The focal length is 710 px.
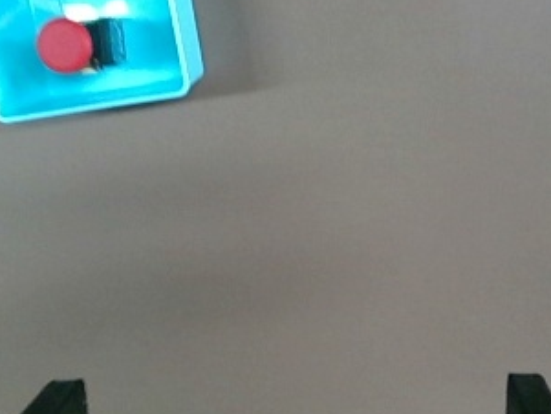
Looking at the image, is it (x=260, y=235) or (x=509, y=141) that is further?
(x=260, y=235)

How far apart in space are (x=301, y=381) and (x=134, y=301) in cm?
15.4

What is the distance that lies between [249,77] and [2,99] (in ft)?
0.59

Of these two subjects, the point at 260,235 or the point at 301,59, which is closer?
the point at 301,59

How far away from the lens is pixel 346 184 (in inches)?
22.21

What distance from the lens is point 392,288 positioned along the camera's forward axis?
58.0 centimetres

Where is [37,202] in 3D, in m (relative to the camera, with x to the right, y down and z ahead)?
(-0.194, -0.006, 0.608)

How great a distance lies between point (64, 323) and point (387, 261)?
27.7cm

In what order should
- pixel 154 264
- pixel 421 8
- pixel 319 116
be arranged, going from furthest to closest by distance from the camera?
pixel 154 264 > pixel 319 116 > pixel 421 8

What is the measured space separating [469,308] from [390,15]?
0.799 feet

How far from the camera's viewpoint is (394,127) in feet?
1.79

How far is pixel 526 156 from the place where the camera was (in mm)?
536

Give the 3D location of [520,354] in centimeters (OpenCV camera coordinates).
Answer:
(20.1, 12.0, 57.8)

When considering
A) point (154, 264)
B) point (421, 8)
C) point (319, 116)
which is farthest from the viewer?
point (154, 264)

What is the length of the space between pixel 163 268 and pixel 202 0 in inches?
8.67

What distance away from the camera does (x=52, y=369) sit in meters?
0.65

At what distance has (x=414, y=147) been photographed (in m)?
0.55

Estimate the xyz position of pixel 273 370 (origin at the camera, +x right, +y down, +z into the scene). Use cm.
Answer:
(0.0, 13.5, 61.4)

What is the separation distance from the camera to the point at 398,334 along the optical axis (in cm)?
58.9

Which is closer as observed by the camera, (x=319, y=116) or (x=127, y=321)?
(x=319, y=116)

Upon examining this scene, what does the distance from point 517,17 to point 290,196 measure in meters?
0.23

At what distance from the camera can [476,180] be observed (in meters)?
0.55

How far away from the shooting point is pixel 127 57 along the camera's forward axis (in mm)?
564
